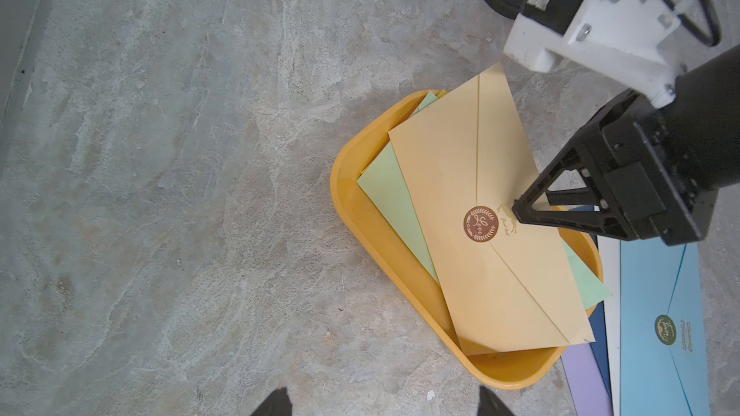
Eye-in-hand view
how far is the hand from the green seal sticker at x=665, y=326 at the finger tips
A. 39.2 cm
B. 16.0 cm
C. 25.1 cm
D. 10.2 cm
A. 39.2 cm
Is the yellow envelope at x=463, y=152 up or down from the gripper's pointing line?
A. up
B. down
A. up
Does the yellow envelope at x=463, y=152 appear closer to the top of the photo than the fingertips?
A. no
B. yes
B. yes
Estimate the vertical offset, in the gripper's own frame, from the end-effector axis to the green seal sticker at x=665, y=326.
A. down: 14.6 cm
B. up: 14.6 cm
A. down: 14.6 cm
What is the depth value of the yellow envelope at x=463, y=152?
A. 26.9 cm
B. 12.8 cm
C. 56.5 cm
A. 26.9 cm
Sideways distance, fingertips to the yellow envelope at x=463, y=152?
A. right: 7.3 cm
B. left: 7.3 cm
A. right: 7.3 cm
